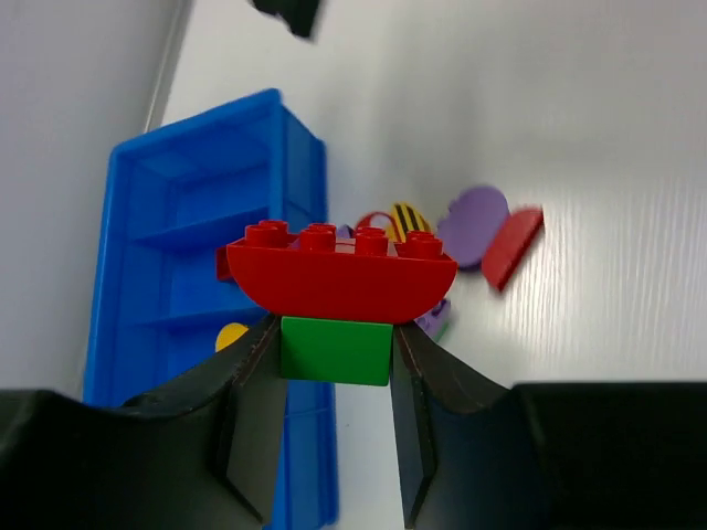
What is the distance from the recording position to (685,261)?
0.281 meters

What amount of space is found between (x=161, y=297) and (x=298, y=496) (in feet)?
0.820

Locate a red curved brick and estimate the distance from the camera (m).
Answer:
(337, 276), 0.119 m

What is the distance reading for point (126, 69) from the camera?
551 mm

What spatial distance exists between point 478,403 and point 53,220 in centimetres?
56.2

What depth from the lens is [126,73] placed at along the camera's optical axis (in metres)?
0.552

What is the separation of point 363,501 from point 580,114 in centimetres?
34.1

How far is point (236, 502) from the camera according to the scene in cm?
8.1

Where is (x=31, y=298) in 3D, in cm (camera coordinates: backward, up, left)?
(-47.4, -3.7, 36.1)

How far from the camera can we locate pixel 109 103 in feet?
1.758

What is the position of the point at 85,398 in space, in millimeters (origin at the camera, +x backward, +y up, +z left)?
(-359, -111, 228)

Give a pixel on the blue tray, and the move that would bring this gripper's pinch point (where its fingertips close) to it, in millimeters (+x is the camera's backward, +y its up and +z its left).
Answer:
(143, 189), offset (-288, 96, 211)

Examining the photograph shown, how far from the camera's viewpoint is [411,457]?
0.275 ft

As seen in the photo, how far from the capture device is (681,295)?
10.95 inches

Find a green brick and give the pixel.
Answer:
(334, 353)

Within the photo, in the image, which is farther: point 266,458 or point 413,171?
point 413,171

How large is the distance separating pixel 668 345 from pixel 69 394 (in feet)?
1.984

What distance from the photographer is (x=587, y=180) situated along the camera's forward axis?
0.317m

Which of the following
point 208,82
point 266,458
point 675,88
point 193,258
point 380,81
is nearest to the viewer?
point 266,458

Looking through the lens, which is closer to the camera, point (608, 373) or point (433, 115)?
point (608, 373)
